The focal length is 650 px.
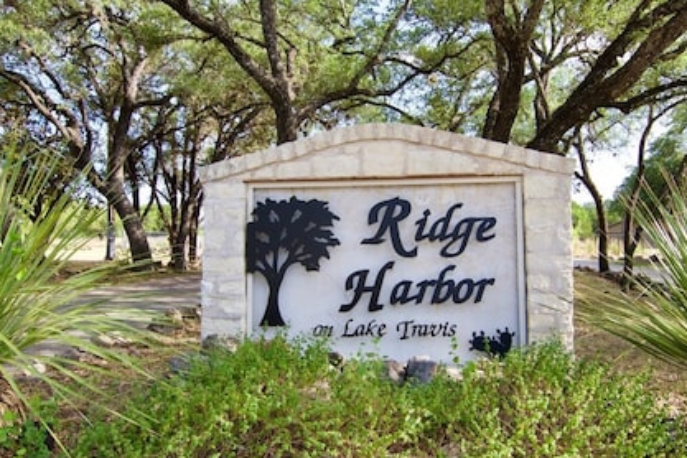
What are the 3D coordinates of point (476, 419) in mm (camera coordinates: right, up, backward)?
(684, -973, -3283)

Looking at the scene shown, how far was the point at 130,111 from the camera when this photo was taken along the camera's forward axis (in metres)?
14.8

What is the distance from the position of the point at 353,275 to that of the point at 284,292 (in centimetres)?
56

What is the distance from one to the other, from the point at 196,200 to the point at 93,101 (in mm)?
5480

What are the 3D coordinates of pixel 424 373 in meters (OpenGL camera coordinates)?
(0.52, -0.93, -4.14)

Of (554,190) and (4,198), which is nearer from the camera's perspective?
(4,198)

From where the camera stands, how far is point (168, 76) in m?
15.8

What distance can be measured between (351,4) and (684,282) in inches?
435

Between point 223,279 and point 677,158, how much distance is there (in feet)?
64.3

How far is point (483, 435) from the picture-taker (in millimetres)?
3102

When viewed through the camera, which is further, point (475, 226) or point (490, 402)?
point (475, 226)

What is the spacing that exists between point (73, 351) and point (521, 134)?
606 inches

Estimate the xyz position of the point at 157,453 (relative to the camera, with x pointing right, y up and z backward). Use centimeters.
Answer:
(-85, -103, -300)

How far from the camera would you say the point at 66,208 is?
345 centimetres

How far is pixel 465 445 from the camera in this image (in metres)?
3.11

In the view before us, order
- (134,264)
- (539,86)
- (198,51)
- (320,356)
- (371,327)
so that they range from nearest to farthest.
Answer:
(134,264), (320,356), (371,327), (539,86), (198,51)

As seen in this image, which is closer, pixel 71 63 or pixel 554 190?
pixel 554 190

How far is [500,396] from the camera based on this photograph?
3.51 metres

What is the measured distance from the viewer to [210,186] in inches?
202

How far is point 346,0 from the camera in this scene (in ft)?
42.9

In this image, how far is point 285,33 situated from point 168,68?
12.9 feet

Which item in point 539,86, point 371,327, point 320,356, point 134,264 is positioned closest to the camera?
point 134,264

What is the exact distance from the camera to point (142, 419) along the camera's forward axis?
10.5ft
